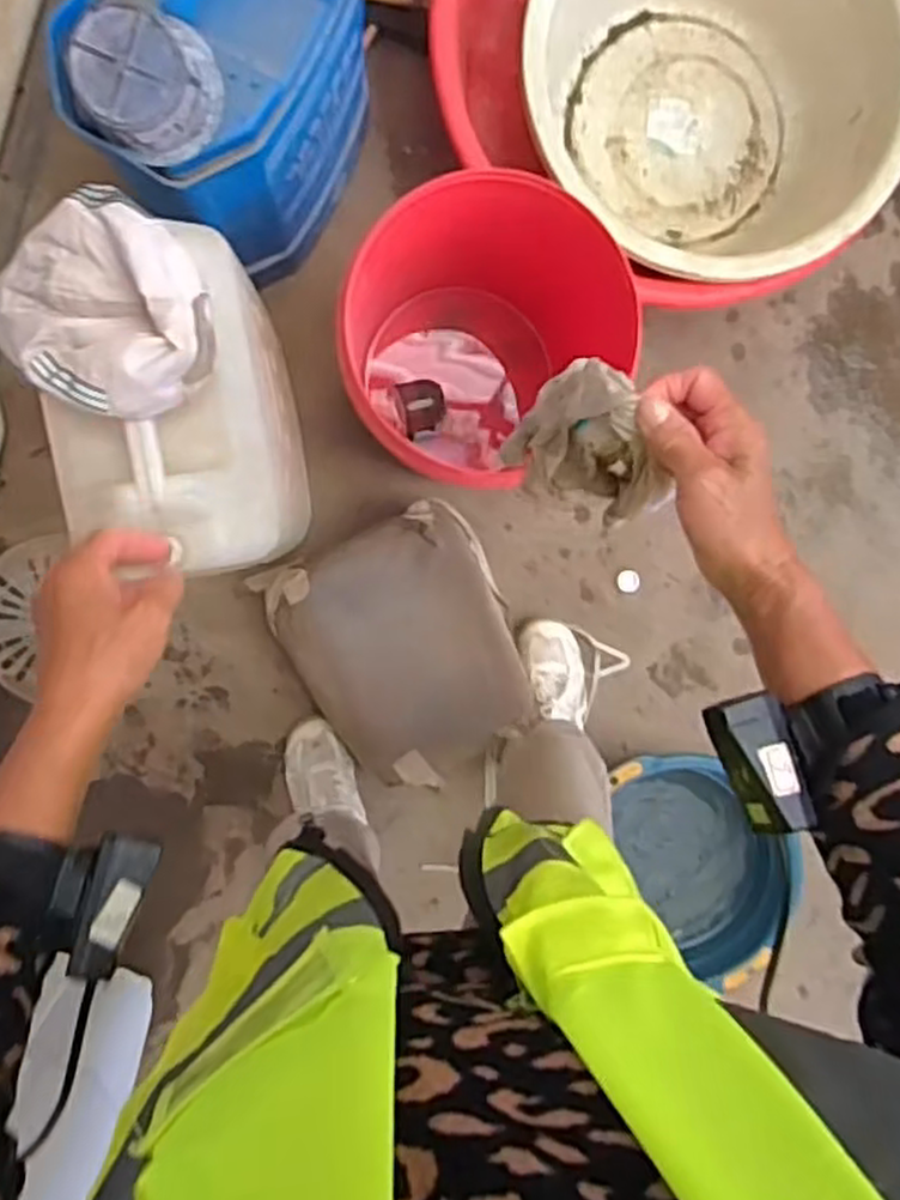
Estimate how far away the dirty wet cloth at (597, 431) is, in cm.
54.2
